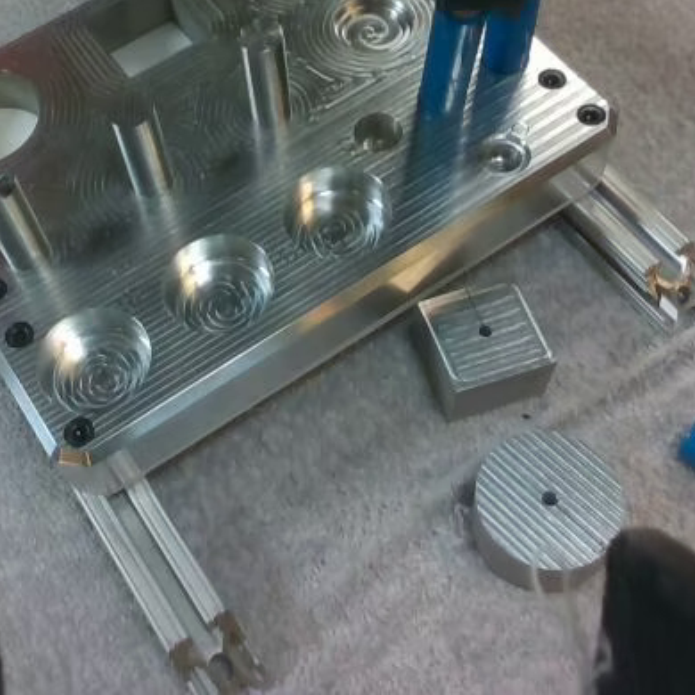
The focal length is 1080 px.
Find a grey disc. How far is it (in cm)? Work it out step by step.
Location: (549, 508)
Opposite edges: (504, 578), (582, 442)
Size in the image = √((582 − 504)² + (578 − 442)²) = 157 px
Real size ≈ 5.4 cm
Distance from the camera = focal length × real size ÷ size in the image = 1080 × 5.4 ÷ 157 = 37.1 cm
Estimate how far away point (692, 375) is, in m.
0.416
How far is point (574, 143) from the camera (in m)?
0.405
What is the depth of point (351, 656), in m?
0.378
